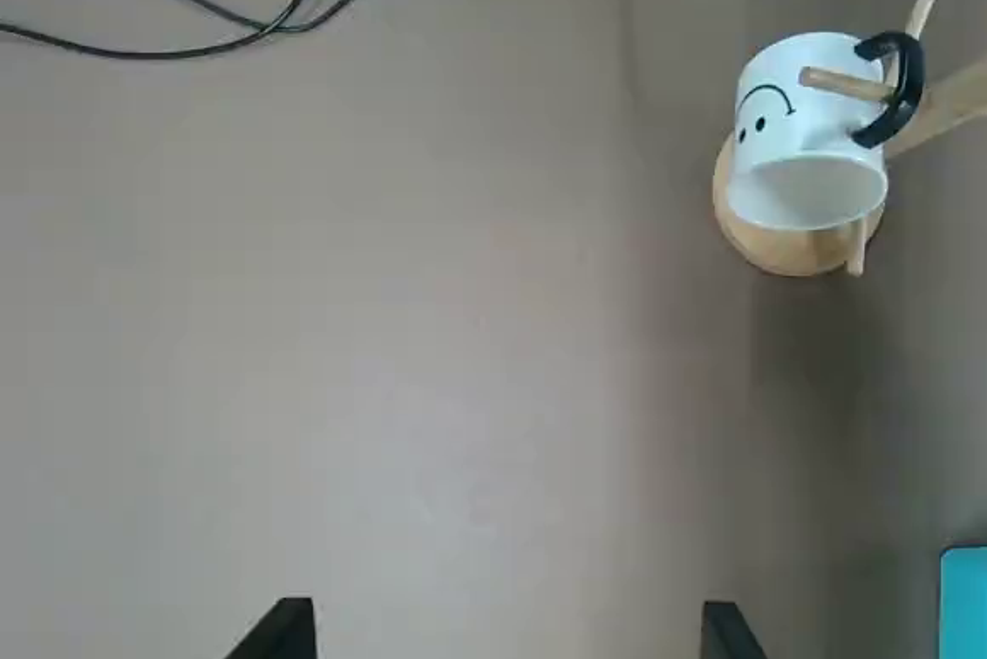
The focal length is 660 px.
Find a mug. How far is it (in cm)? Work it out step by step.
Position in the image: (807, 172)
Edges: (813, 228), (837, 32)
Size in the image = sqrt((837 - 813)**2 + (228 - 32)**2) = 197 px
Real size ~ 11.7 cm
Distance = focal length * real size / size in the image = 660 * 11.7 / 197 = 39.2 cm
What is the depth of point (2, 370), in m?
0.60
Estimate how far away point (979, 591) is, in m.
0.55
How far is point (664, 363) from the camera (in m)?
0.60
